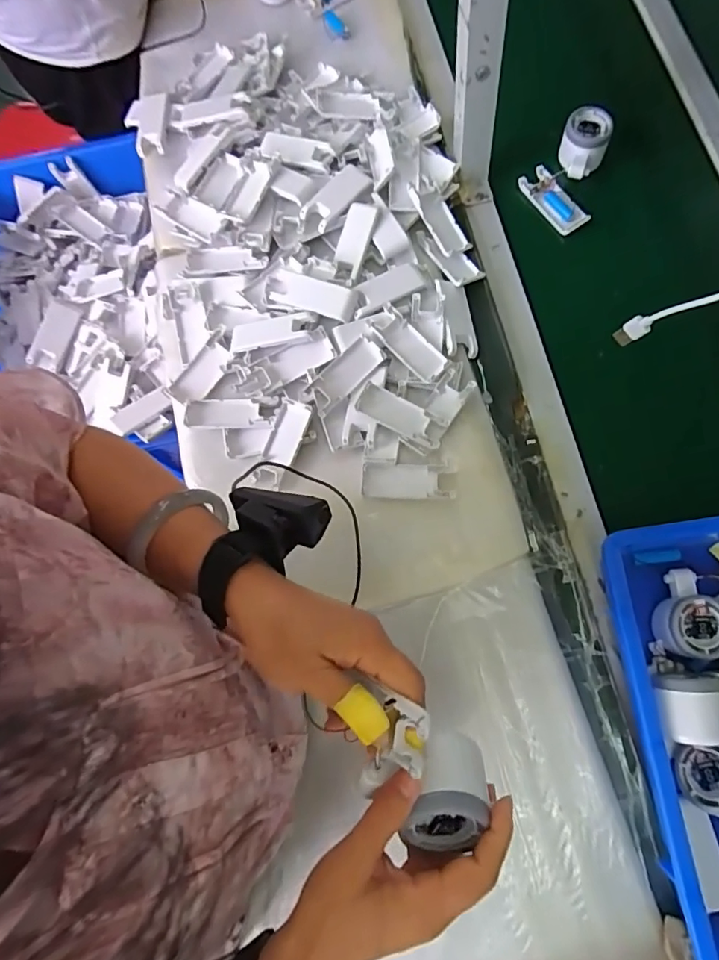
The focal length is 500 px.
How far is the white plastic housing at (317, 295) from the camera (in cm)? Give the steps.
Edge pixels: (267, 284), (355, 308)
Real size ≈ 10.7 cm
Apparent size = √((355 − 267)² + (308 − 284)²) = 91 px
Depth = focal length × real size ÷ apparent size = 500 × 10.7 ÷ 91 = 58.8 cm
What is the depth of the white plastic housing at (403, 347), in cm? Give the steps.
Edge pixels: (375, 314), (440, 377)
Real size ≈ 10.6 cm
Apparent size = √((440 − 375)² + (377 − 314)²) = 91 px
Depth = focal length × real size ÷ apparent size = 500 × 10.6 ÷ 91 = 58.2 cm
